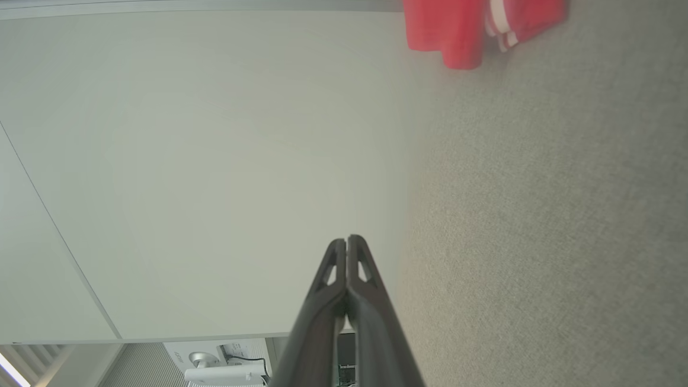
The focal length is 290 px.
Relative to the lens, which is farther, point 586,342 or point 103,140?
point 103,140

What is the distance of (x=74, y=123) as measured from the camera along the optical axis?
66.6 cm

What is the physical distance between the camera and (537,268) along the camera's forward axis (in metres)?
0.164

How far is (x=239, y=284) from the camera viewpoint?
2.929 feet

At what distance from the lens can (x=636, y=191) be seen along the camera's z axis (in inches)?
4.52

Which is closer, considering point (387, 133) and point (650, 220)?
point (650, 220)

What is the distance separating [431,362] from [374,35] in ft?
2.026

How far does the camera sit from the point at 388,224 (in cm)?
83.3

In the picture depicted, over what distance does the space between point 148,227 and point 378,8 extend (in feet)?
2.563

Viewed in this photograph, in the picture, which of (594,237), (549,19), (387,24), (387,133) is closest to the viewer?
(594,237)

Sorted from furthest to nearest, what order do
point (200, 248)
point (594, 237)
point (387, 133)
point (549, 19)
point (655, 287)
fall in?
point (200, 248), point (387, 133), point (549, 19), point (594, 237), point (655, 287)

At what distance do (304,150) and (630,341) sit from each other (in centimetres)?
67.8

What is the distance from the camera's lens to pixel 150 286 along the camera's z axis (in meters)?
0.867

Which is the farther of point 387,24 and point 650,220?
point 387,24

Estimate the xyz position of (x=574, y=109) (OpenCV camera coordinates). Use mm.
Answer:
(114, -41, 145)

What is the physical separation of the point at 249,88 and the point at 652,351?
0.719 m

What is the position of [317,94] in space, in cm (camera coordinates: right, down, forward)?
(-5.9, -22.2, 68.2)

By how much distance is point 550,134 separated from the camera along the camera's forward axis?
0.523ft

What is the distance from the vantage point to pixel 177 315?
92.3cm

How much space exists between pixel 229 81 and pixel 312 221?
0.394 metres

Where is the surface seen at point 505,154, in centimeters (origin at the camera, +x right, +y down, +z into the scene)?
(10.8, -2.6, 19.7)

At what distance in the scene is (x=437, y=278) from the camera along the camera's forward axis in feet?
1.004
